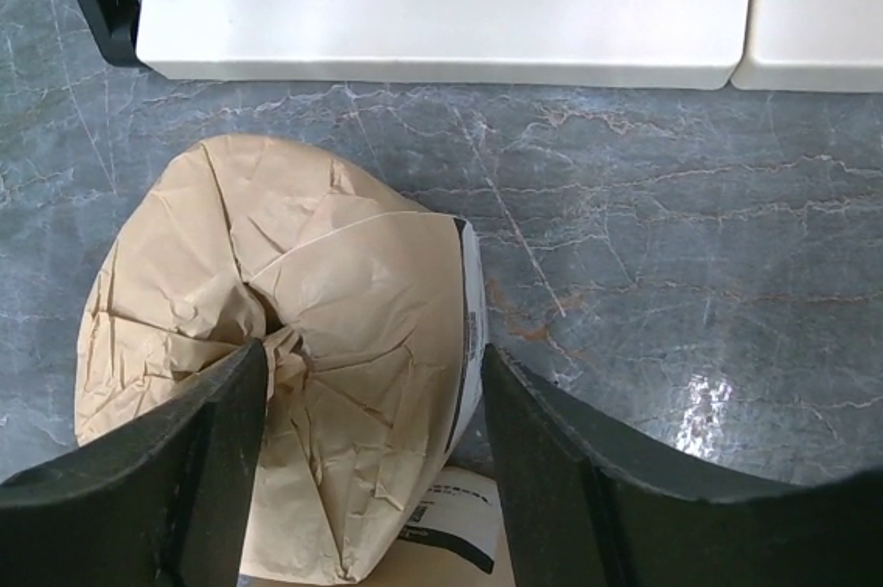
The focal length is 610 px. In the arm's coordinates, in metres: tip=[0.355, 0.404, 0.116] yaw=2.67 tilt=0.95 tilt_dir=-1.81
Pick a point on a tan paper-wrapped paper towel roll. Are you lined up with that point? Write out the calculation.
Tan paper-wrapped paper towel roll: pixel (263, 238)
Spot straight below the gripper: (374, 359)
Gap right in the image ~ -0.023 m
Gap up in the image ~ 0.030 m
Image right, in the arm's axes = (cos(yaw), sin(yaw)) = (cos(2.67), sin(2.67)) = (-0.891, 0.454)
Image up, in the arm's axes = (-sin(yaw), cos(yaw)) = (-0.454, -0.891)
Move = gap right * image right + gap up * image up = -0.023 * (-0.891, 0.454) + 0.030 * (-0.454, -0.891) = (0.007, -0.037) m
Goal = tip + move = (0.355, 0.404) + (0.007, -0.037) = (0.362, 0.367) m
Distance to move = sqrt(0.007**2 + (-0.037)**2) = 0.038 m
Lined up (within 0.02 m)? 0.038 >= 0.02, so no
